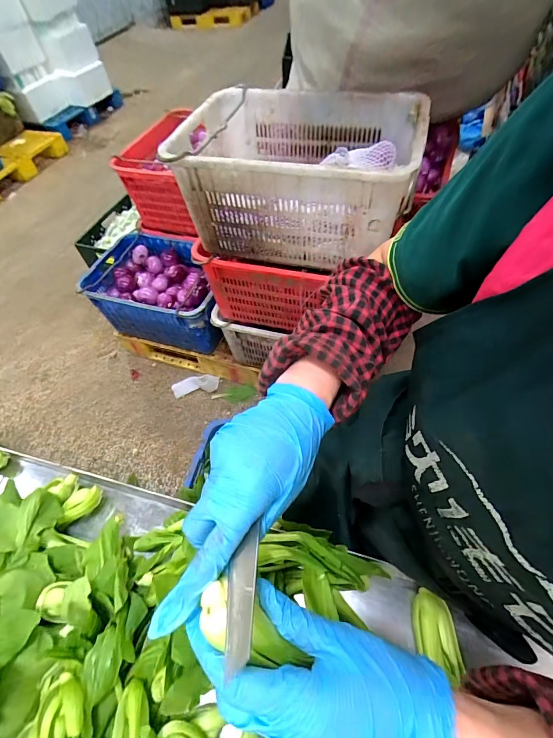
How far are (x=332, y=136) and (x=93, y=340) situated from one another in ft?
4.793

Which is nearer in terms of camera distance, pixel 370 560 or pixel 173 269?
pixel 370 560

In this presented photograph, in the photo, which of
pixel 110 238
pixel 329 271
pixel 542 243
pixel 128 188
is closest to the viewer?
pixel 542 243

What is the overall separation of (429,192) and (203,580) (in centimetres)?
127.0

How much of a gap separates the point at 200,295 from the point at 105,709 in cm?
124.0

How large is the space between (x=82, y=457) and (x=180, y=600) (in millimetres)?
1494

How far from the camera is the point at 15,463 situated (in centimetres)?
58.5

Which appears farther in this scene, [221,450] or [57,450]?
[57,450]

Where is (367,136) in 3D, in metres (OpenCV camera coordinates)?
(0.260, -0.661, 1.005)

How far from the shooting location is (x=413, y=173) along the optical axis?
2.275ft

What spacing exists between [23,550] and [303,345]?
0.446m

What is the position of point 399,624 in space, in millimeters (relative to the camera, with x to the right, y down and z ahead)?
(149, 310, 428)

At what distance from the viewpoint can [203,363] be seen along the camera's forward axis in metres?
1.572

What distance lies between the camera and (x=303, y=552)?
422 millimetres

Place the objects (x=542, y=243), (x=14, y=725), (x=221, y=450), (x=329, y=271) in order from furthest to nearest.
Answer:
(x=329, y=271), (x=14, y=725), (x=221, y=450), (x=542, y=243)

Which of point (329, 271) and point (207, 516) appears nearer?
point (207, 516)

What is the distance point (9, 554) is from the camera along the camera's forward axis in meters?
0.456

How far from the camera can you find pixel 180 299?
1.484 meters

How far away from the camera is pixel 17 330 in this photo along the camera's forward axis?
6.389ft

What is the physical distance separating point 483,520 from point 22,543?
1.736 feet

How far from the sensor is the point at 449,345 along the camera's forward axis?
0.231 meters

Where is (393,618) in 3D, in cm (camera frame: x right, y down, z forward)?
(14.3, 30.6, 43.3)

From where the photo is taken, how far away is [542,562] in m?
0.187
